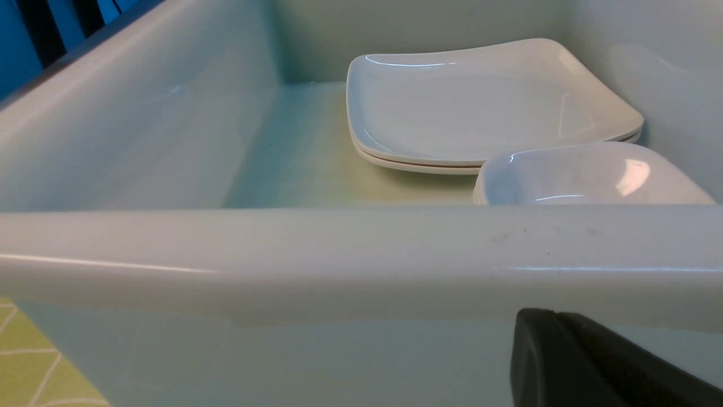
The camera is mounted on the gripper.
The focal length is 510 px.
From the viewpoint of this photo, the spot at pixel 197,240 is 0.139 m away.
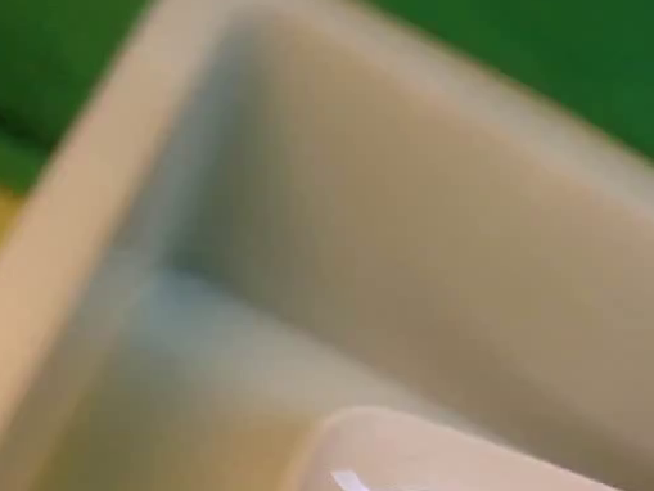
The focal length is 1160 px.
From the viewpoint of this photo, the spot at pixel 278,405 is 0.452 m away.
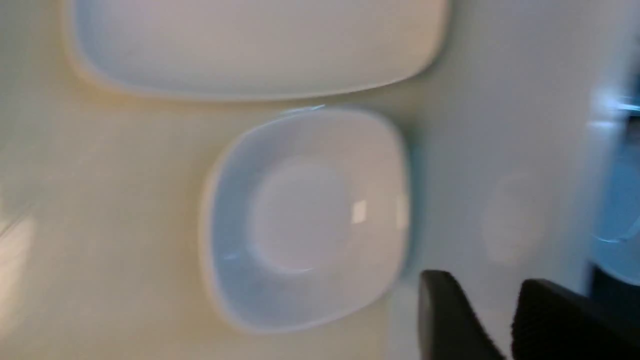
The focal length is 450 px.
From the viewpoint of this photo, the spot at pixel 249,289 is 0.265 m away.
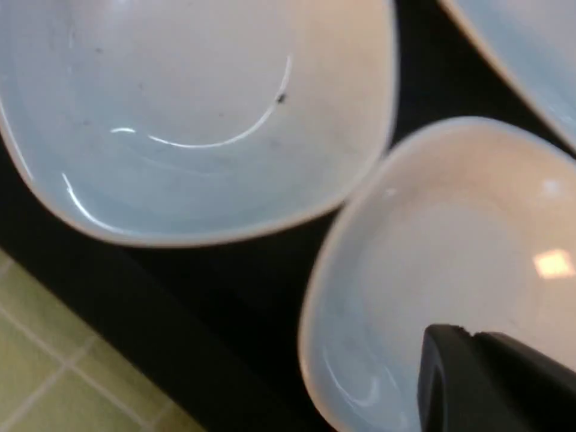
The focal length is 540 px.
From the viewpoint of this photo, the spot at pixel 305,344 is 0.189 m away.
